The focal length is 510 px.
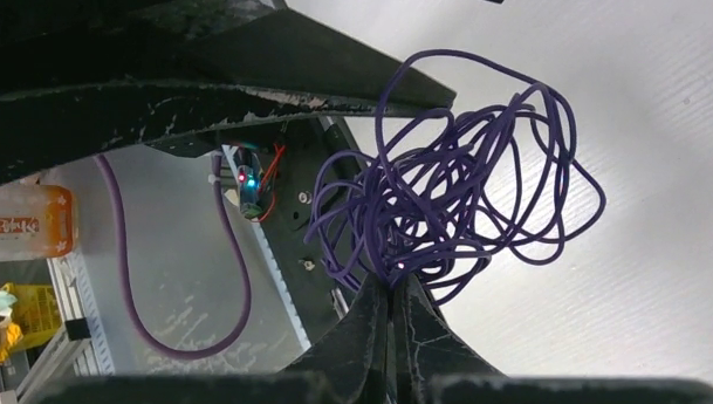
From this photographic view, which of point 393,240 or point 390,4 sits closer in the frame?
point 393,240

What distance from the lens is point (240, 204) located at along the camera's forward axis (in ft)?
1.485

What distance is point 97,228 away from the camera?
0.680 meters

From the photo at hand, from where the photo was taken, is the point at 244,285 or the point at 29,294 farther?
the point at 29,294

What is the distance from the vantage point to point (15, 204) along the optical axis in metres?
0.660

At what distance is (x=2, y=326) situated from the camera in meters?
2.698

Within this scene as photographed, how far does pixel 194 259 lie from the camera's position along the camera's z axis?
1.723ft

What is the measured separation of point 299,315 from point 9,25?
33.7cm

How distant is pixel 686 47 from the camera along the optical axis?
0.238 m

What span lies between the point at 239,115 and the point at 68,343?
69.7 centimetres

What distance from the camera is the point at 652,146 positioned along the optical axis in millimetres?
247

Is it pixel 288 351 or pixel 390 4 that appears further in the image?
pixel 288 351

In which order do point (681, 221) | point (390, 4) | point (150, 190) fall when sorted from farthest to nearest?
1. point (150, 190)
2. point (390, 4)
3. point (681, 221)

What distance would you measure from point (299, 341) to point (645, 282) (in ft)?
0.892

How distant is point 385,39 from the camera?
1.203 ft

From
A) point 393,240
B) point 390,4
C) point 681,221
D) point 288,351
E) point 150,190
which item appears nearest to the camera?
point 393,240

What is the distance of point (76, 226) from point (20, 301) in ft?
8.510

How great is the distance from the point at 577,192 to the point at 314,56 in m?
0.193

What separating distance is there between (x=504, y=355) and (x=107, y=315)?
549mm

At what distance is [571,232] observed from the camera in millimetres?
274

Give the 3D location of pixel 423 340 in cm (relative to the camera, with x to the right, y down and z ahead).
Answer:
(1.2, 2.5, 9.1)

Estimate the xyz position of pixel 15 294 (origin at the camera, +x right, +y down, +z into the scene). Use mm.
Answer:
(-1846, 508, 2870)

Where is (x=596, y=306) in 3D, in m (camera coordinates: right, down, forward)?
(0.131, 0.057, 0.264)
